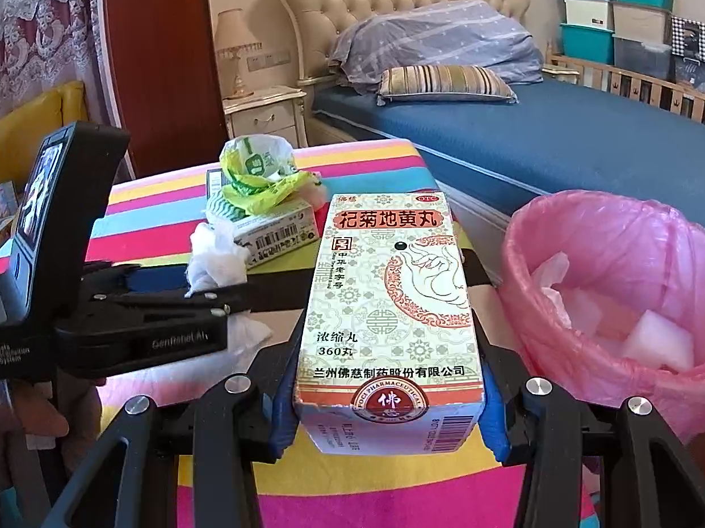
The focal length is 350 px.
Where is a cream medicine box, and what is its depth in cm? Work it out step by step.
Position in the image: (390, 300)
Endpoints: (304, 325), (473, 322)
Size in pixels = √((473 − 304)² + (325 − 322)²) = 169 px
Real size ≈ 5.0 cm
Depth = focal length × real size ÷ size in pixels = 350 × 5.0 ÷ 169 = 10.4 cm
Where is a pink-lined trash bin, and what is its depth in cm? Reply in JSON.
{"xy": [635, 305], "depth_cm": 30.6}
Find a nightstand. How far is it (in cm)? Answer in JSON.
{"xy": [265, 114], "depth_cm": 157.4}
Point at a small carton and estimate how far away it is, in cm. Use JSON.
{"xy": [278, 231], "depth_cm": 27.6}
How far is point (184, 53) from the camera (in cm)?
64.3
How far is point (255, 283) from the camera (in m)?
0.259
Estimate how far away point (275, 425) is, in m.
0.068
